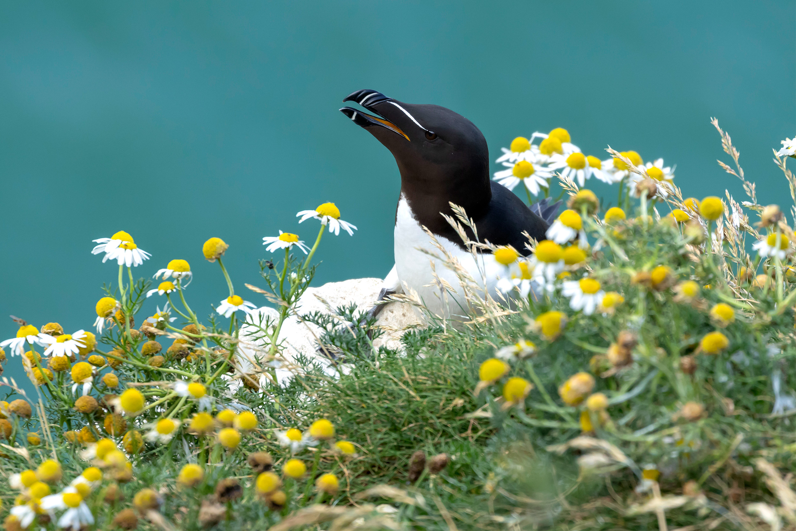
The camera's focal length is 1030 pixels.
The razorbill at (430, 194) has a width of 13 cm.
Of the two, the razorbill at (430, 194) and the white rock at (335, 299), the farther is the white rock.
